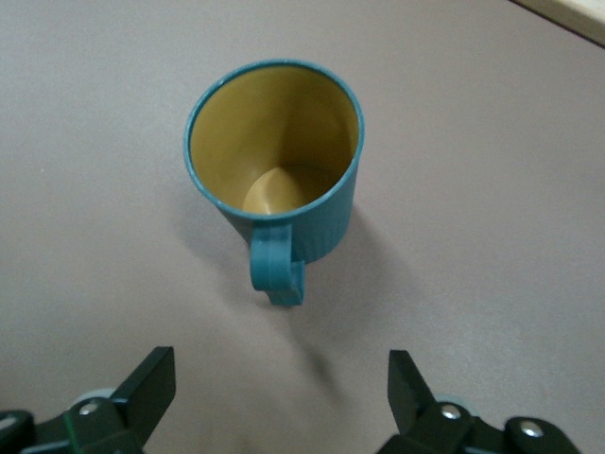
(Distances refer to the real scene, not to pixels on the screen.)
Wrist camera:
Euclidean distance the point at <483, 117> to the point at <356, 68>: 0.10 metres
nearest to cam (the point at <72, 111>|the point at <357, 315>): the point at <357, 315>
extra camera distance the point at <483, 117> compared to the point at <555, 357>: 0.06 metres
